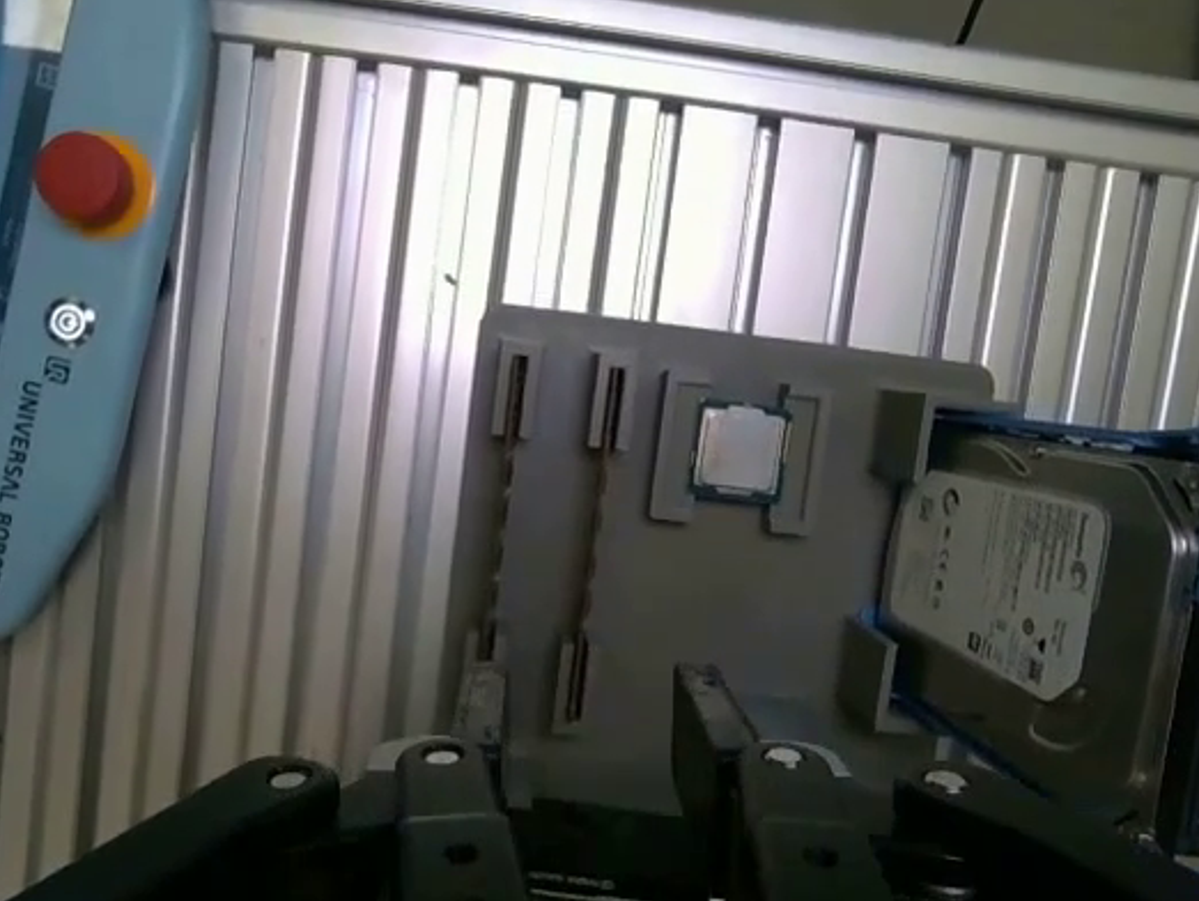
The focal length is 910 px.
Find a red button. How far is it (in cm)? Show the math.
Pixel: (81, 175)
Endpoints: (53, 210), (115, 148)
Apparent size = sqrt((115 - 53)^2 + (210 - 148)^2) = 88 px
Actual size: about 2.9 cm
Depth = focal length * actual size / apparent size = 910 * 2.9 / 88 = 30.0 cm
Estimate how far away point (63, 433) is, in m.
0.323
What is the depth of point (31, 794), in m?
0.366
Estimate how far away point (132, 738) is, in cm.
36.5
